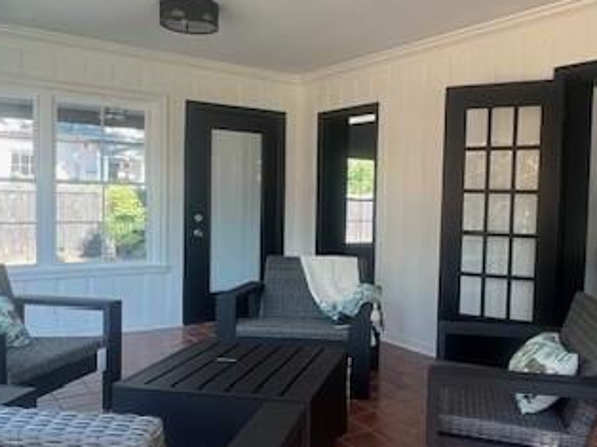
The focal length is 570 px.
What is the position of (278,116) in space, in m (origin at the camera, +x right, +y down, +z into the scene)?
(-0.17, -1.09, 6.00)

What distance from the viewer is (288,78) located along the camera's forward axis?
5.98 meters

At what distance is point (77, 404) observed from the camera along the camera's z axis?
3481mm

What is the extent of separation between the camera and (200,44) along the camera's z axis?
5030 mm

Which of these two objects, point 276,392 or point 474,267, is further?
point 474,267

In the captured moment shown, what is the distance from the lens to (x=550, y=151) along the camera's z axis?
11.8 feet

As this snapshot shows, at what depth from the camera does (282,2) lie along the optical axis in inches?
150

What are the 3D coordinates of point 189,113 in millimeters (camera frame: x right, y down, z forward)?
(-977, -1024, 5532)

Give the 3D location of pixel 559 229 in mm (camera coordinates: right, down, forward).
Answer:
(1712, 36, 3547)

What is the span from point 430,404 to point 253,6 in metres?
2.90

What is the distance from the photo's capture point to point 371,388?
12.2 ft

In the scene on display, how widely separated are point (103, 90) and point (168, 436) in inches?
143

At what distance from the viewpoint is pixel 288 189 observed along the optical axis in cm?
613

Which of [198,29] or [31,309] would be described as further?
[31,309]

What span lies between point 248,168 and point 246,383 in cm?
374

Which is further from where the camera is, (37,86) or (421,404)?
(37,86)

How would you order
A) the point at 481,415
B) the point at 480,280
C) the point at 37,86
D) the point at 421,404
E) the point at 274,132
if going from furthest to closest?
the point at 274,132 > the point at 37,86 > the point at 480,280 > the point at 421,404 > the point at 481,415

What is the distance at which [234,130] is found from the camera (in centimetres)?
582

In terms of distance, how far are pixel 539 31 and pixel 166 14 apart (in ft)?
7.98

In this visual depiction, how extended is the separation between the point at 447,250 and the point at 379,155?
129 centimetres

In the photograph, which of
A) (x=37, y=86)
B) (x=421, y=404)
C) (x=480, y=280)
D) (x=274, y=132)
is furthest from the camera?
(x=274, y=132)

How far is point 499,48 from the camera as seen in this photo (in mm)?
4016

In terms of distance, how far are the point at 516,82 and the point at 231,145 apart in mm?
2972
